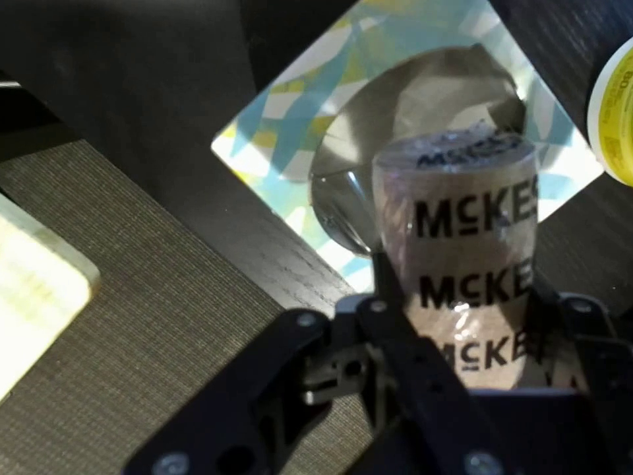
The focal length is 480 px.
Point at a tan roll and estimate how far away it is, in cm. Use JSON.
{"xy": [455, 190], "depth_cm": 12.9}
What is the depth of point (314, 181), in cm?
19.4
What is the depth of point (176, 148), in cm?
31.7
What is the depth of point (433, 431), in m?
0.076
